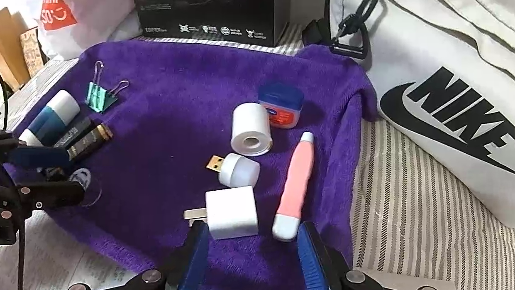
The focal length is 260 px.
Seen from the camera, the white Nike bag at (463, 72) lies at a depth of 0.125 m.
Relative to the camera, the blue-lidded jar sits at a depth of 0.190 m.
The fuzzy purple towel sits 0.224 m from the camera.
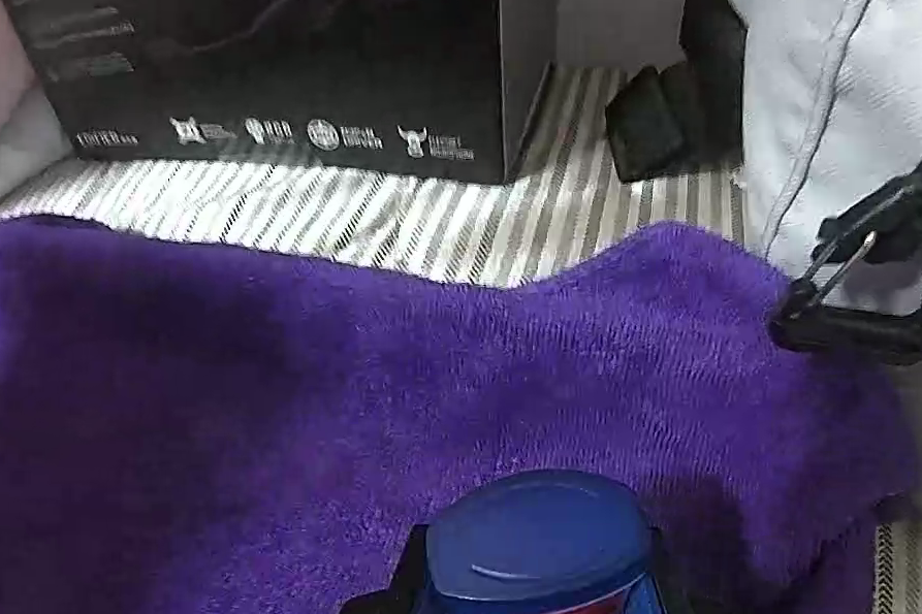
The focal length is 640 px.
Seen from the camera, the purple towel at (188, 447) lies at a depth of 0.151 m.
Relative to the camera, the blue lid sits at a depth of 0.096 m.
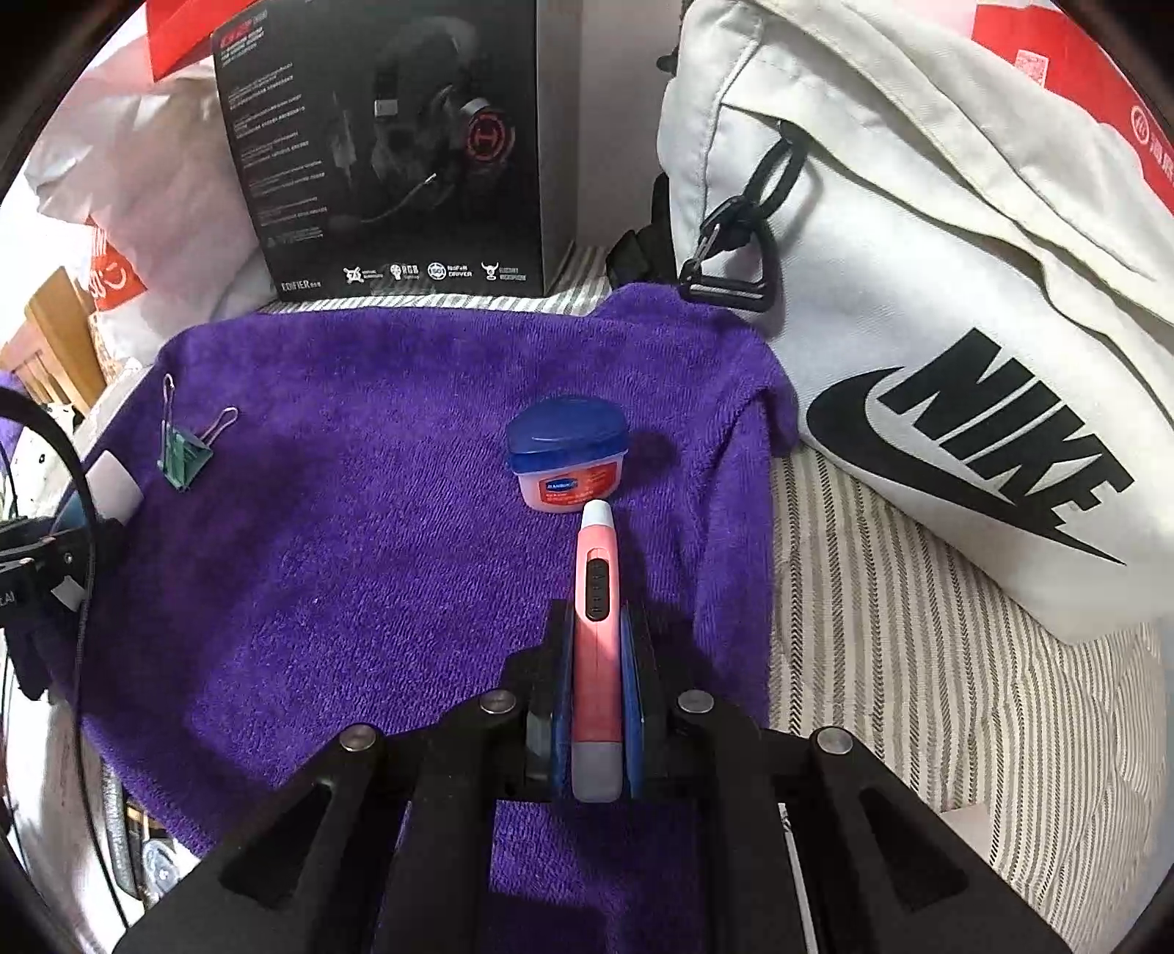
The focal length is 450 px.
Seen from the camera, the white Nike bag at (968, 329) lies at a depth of 0.088 m.
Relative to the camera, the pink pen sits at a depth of 0.090 m.
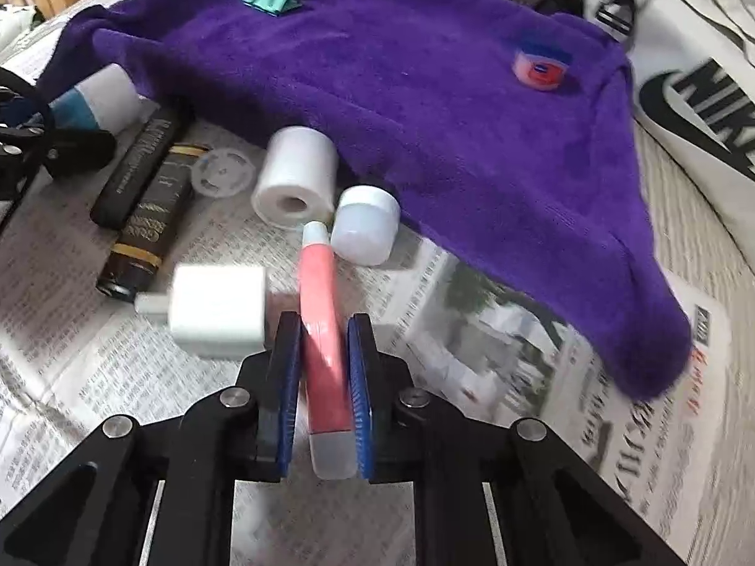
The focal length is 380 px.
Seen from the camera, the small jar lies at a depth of 0.131 m.
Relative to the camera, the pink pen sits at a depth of 0.101 m.
